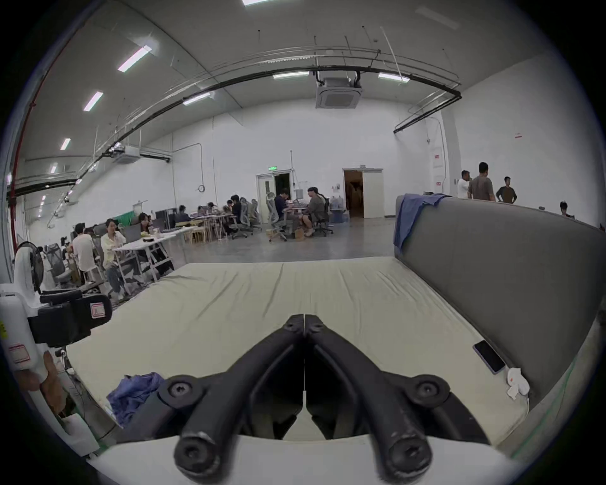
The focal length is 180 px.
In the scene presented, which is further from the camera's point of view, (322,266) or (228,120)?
(228,120)

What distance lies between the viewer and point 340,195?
7.026 metres

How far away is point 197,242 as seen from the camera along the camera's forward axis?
518.8cm

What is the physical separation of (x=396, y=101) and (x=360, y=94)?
4.740 meters

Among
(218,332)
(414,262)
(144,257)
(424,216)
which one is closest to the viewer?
(218,332)

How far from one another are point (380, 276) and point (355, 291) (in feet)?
0.879

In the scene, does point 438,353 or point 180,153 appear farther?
point 180,153

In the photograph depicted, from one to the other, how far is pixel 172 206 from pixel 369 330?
9.864 metres

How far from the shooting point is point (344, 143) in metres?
6.429

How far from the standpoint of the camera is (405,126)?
16.934 ft

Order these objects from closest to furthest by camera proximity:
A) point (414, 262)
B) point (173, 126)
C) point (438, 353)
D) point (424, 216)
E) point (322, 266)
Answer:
point (438, 353)
point (424, 216)
point (414, 262)
point (322, 266)
point (173, 126)

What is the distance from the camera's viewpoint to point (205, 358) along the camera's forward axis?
1.687 feet

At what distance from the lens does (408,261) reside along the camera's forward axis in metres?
1.116

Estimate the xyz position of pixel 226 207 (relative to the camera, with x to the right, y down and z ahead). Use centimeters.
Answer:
(-249.2, -115.0, 541.0)

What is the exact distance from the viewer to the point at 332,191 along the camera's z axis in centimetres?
699.3

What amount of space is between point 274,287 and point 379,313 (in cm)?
62.1

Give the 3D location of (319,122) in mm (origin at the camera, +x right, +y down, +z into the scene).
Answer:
(672, -4878, 6257)

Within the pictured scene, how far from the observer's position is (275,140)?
6.547 metres

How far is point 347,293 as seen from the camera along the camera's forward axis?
0.936 m

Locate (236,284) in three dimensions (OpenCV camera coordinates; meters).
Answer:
(-0.437, 0.279, 1.115)

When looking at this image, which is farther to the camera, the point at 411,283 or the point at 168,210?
the point at 168,210

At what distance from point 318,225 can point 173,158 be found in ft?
26.516

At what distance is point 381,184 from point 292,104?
5.077 meters
